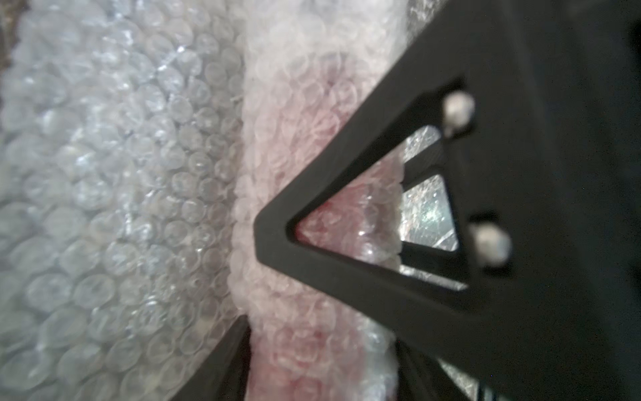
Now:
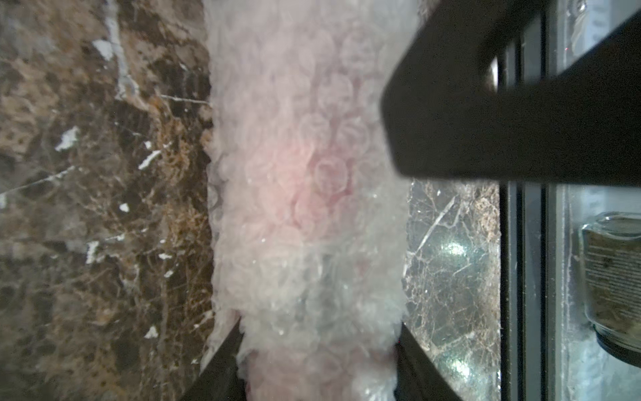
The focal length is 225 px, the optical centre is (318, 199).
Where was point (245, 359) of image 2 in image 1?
moved
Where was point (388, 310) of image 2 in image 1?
moved
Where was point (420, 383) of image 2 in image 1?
on the gripper
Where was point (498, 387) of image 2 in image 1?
out of view
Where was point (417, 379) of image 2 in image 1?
on the gripper
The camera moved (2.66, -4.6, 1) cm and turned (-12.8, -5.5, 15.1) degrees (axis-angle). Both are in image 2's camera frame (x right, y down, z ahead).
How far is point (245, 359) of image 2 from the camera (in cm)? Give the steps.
Match in image 1: it moved, so can't triangulate
Estimated depth ≈ 6.8 cm
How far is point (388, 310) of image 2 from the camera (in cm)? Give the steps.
Match in image 1: it moved, so can't triangulate
Estimated depth ≈ 6.9 cm
